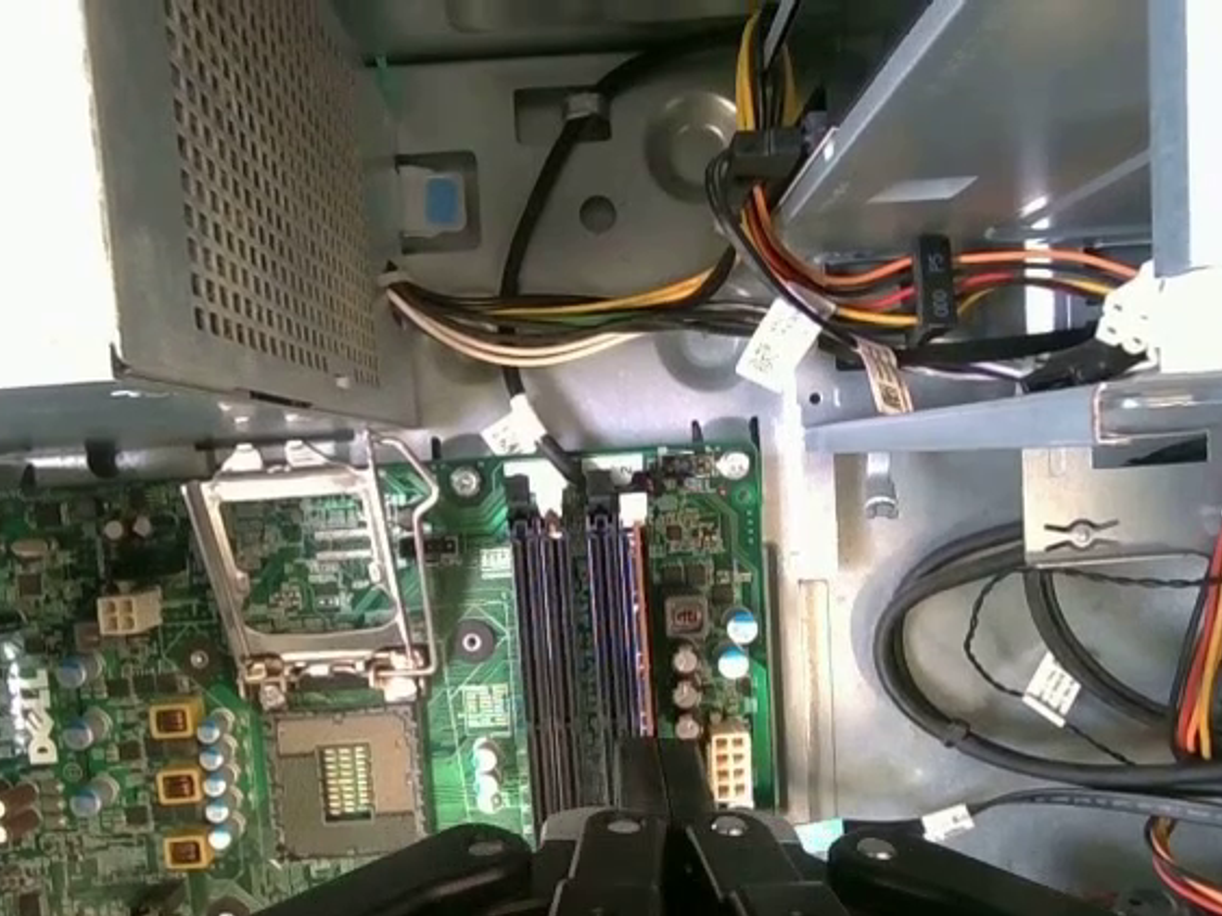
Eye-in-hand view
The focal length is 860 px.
In standard pixel coordinates, does the ram have a larger x-coordinate than the power supply?
a) yes
b) no
a)
To get the ram sliding toward the power supply, which side of it do I hit, left or right, camera view?
a) right
b) left
a)
Taking x to grow rightward, would the offset dx = x_centre - x_object for the processor socket be negative or positive?
a) negative
b) positive
b)
Working up from the photo's lower edge, would the processor socket be met later than the ram?
a) no
b) yes
a)
